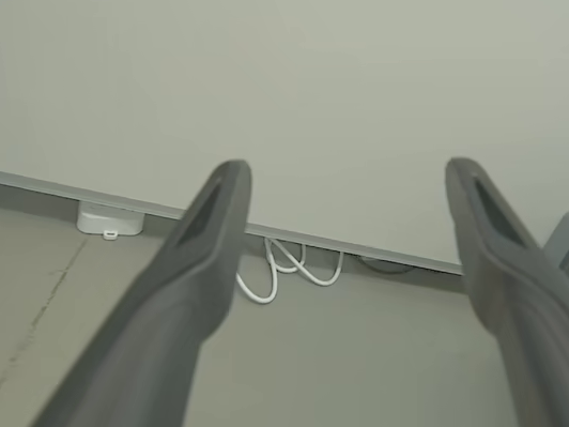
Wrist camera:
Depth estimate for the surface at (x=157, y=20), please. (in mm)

646 millimetres.

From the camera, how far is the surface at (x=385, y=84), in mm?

689 millimetres.

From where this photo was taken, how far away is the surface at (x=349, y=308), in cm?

87 centimetres.

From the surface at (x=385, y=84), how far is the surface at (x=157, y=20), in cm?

30 centimetres.

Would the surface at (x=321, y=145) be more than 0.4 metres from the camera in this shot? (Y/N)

Y.

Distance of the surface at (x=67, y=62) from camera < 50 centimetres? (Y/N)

N.

